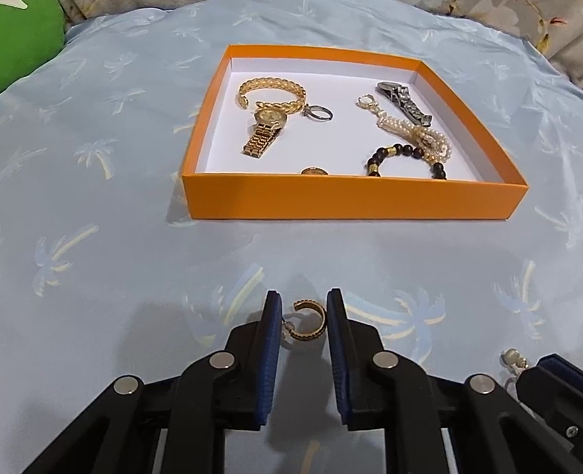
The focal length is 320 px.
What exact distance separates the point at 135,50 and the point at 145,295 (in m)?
0.331

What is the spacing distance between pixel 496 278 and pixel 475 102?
0.250 m

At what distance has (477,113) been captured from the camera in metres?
0.282

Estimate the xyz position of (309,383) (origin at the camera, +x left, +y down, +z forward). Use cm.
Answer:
(-0.7, 5.9, 11.9)

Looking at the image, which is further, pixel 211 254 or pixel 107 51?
pixel 107 51

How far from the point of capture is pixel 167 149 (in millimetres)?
206

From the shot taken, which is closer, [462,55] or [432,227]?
[432,227]

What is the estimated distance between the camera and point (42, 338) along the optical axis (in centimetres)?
11.5

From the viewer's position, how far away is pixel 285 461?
0.098 metres

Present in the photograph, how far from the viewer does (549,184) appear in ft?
0.711

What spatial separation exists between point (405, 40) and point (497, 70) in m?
0.144

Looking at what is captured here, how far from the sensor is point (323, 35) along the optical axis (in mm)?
355

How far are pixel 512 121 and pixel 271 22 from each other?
33.7 centimetres

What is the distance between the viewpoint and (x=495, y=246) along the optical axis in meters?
0.169

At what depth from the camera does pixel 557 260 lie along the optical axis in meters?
0.163

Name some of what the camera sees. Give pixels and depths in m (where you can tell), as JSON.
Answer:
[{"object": "orange box", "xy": [350, 195], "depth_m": 0.160}, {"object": "silver ring", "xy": [320, 113]}, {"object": "gold watch", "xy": [268, 123], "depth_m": 0.211}, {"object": "pearl strand", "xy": [410, 127]}, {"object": "blue palm-print bedspread", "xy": [42, 216], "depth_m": 0.160}, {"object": "gold chain bracelet", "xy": [273, 90]}]

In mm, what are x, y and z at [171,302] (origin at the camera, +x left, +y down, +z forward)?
(55, 31, 137)

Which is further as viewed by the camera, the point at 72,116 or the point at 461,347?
the point at 72,116
